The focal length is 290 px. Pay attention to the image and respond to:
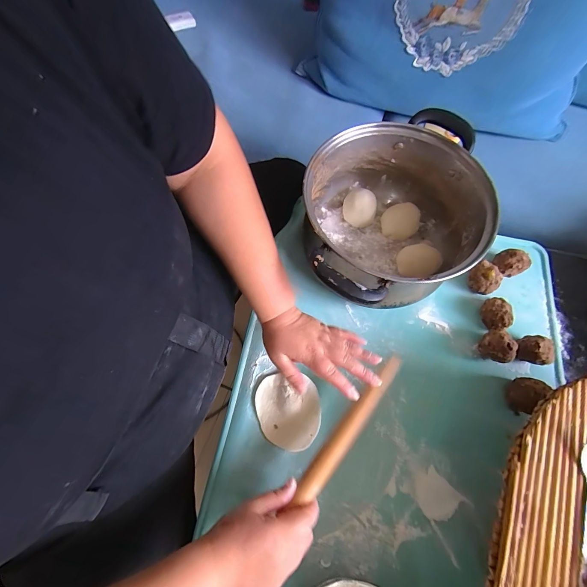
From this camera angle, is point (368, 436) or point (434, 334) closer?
point (368, 436)

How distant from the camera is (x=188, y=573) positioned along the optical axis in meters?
0.261

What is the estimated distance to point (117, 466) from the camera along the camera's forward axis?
0.269 m

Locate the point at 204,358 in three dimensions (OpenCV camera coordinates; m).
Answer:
(-0.099, 0.072, 0.325)

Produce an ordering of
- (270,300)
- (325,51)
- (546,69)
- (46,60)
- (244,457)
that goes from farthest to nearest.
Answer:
1. (325,51)
2. (546,69)
3. (244,457)
4. (270,300)
5. (46,60)

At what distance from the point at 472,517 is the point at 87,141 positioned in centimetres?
55.5

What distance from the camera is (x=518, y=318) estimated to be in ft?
1.578

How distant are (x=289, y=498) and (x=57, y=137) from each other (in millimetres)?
372

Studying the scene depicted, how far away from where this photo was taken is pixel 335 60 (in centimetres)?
70.9

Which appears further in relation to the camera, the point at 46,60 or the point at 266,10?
the point at 266,10

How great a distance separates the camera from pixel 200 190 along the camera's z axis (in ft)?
1.012

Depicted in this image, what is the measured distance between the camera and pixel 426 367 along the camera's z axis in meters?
0.451

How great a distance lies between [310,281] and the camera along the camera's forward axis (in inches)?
19.69

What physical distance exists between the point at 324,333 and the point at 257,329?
12.9cm

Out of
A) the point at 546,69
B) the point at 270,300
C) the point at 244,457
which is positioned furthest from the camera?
the point at 546,69

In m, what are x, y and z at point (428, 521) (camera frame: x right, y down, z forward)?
(0.174, 0.294, 0.379)

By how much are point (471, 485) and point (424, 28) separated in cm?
82.7

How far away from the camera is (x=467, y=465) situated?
1.319ft

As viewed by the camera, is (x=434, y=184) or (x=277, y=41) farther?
(x=277, y=41)

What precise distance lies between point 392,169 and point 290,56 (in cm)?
61.7

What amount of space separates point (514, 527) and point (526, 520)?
0.014 metres

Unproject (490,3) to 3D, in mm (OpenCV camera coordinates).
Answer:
(367, -541, 547)

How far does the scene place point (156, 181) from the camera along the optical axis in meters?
0.201
